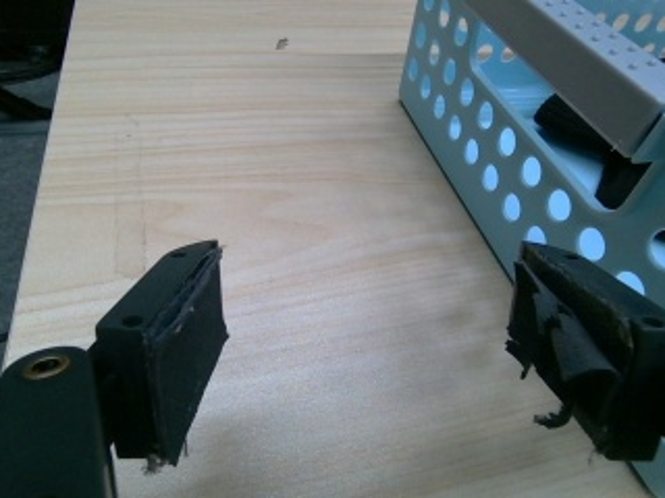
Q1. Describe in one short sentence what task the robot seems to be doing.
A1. The robot seems to be holding its open gripper over a table beside a basket, perhaps about to pick something up or having just put something down.

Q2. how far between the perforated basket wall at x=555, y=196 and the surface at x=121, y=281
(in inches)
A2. 5.5 inches

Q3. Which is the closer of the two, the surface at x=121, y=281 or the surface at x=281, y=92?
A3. the surface at x=121, y=281

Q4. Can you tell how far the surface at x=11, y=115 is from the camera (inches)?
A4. 45.4 inches

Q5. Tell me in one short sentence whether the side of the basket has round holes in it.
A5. Yes, the side of the basket has rows of round holes.

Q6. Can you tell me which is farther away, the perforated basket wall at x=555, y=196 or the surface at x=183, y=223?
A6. the surface at x=183, y=223

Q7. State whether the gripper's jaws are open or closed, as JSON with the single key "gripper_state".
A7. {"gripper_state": "open"}

